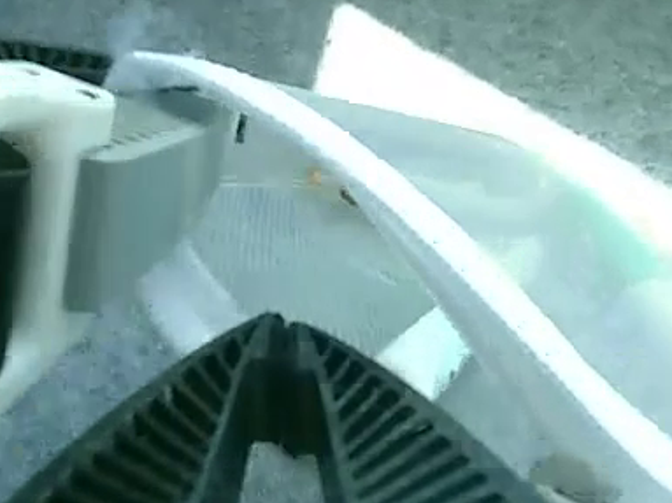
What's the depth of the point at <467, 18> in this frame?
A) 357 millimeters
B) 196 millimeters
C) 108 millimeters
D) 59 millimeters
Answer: A
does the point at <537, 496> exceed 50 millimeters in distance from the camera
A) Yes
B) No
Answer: A
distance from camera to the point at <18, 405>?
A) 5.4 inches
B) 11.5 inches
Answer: B
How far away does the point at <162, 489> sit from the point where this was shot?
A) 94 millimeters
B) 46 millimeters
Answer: A
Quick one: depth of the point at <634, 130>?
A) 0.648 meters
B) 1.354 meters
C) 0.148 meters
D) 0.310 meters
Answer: D
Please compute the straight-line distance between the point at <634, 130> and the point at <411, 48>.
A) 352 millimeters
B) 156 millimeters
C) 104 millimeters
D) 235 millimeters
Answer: C
